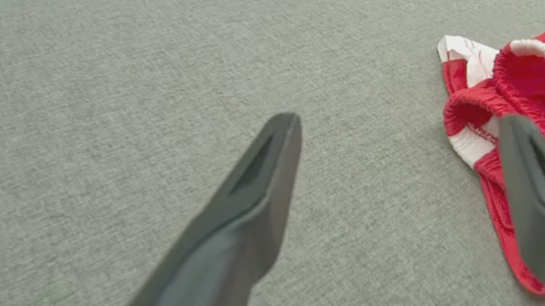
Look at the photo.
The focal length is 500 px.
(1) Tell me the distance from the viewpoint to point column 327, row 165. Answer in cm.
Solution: 20.4 cm
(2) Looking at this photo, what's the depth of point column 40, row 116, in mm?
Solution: 224 mm
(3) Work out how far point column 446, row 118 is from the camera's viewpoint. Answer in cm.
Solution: 21.2 cm
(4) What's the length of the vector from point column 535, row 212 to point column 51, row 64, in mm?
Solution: 233 mm
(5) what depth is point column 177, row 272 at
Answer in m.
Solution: 0.073 m
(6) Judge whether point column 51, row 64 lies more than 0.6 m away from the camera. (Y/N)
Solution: N
